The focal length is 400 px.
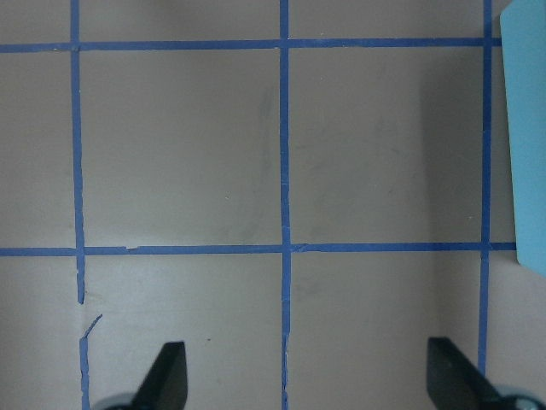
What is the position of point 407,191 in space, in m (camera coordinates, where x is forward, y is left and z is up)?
(0.472, -0.157, 0.016)

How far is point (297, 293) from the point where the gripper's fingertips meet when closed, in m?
0.324

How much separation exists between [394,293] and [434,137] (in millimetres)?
192

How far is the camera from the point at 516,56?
44.1cm

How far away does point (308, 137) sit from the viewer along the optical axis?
1.532ft

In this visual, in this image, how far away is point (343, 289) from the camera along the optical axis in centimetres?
48.0

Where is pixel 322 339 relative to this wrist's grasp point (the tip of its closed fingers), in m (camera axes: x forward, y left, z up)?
(0.324, -0.047, -0.106)

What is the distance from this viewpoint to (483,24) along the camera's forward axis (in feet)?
1.504

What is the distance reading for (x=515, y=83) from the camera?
0.447 meters

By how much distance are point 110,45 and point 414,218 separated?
16.11 inches

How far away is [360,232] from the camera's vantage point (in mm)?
475

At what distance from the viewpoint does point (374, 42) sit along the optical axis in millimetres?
459

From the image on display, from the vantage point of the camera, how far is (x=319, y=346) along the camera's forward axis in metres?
0.485

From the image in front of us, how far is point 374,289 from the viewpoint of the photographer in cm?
48.0

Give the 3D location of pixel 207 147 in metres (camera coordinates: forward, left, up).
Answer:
(0.468, 0.079, 0.068)

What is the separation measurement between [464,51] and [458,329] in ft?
1.085

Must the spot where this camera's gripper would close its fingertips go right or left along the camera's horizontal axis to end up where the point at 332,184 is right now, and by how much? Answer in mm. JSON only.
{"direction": "right", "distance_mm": 56}

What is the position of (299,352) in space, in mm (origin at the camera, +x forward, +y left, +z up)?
(486, -31, -180)

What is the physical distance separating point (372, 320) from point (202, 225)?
9.27 inches

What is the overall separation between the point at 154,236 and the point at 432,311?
348mm

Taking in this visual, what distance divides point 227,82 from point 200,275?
231 mm

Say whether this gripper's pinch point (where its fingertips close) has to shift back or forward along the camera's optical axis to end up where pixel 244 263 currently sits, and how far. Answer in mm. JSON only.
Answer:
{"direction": "forward", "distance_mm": 318}
